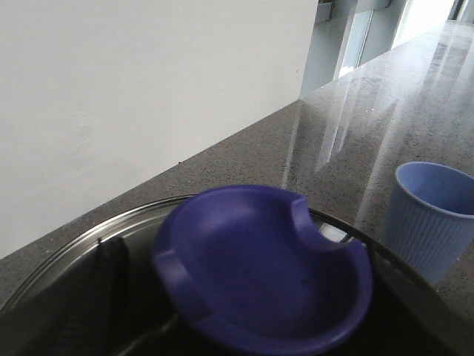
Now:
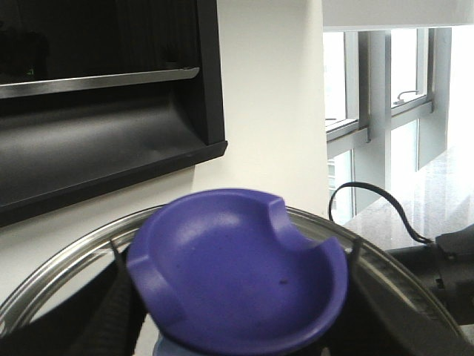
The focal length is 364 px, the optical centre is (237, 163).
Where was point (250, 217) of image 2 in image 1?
moved
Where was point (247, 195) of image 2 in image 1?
moved
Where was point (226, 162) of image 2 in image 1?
out of view
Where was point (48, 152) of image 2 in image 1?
out of view
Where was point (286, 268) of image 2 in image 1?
moved
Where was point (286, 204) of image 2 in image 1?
[266, 44]
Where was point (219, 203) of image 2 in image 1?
moved
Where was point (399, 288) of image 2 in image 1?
on the gripper
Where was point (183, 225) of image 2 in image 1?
moved
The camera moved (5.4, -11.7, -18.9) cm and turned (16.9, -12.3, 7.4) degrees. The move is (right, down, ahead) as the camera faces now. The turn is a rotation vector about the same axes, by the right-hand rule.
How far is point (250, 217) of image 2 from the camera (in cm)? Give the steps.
Match in image 1: it moved, so can't triangulate
Depth by eye ≈ 12.5 cm
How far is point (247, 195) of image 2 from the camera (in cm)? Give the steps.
Match in image 1: it moved, so can't triangulate
Depth by eye ≈ 12.9 cm
